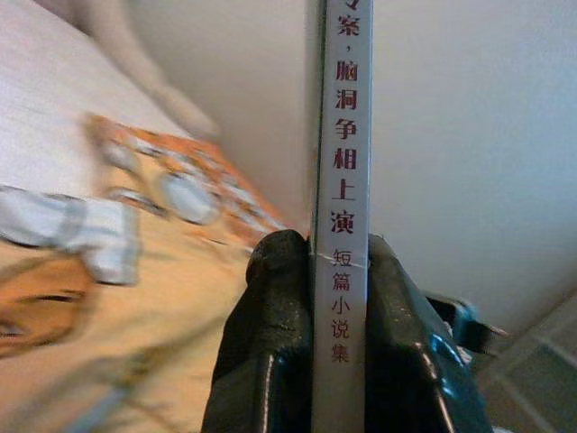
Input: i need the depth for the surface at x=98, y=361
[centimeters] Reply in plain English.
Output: The z-distance from the camera to the surface at x=98, y=361 is 33 centimeters.
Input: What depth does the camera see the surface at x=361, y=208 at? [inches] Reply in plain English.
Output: From where the picture was taken, the surface at x=361, y=208 is about 3 inches away.
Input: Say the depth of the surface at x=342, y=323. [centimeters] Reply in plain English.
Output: The camera is separated from the surface at x=342, y=323 by 7 centimeters.
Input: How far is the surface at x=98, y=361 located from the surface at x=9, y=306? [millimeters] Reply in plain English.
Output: A string stretched from the surface at x=98, y=361 to the surface at x=9, y=306 would measure 114 millimeters.
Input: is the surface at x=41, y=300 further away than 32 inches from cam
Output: No
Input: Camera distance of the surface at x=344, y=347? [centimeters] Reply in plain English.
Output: The distance between the lens and the surface at x=344, y=347 is 7 centimeters.
